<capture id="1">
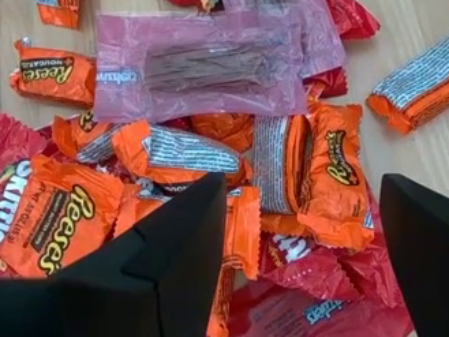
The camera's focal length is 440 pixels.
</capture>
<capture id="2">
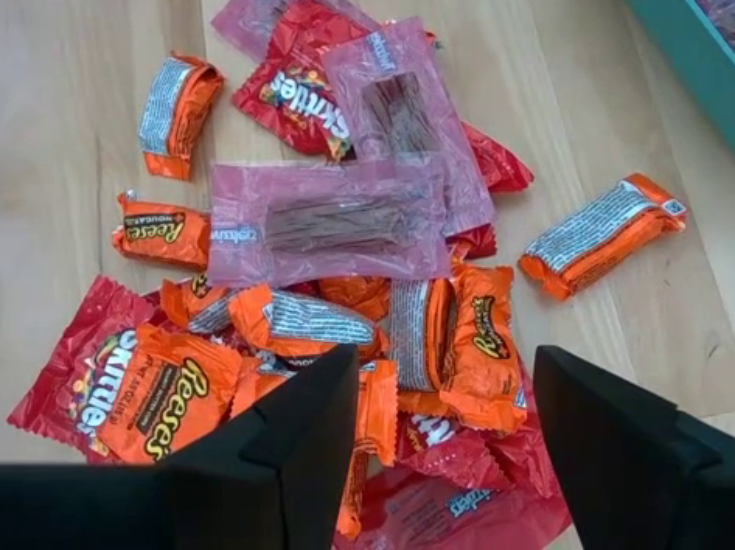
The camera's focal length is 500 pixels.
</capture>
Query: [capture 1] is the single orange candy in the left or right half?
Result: right
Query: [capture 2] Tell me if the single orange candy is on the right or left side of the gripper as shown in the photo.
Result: right
